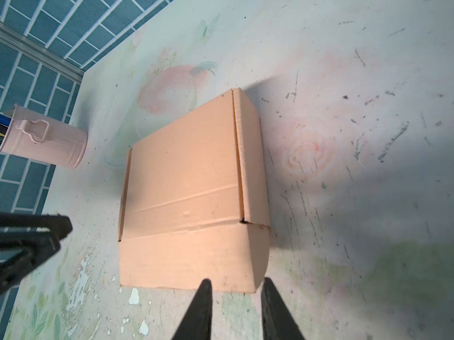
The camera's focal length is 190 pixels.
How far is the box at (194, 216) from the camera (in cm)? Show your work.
Physical size ≈ 13.9 cm
Edge pixels: (192, 289), (199, 107)
Apparent size = √((199 - 192)² + (289 - 107)²) = 182 px
Distance from the camera = focal length × physical size / apparent size = 190 × 13.9 / 182 = 14.5 cm
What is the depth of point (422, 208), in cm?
11.1
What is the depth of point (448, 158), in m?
0.109
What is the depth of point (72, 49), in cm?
54.1
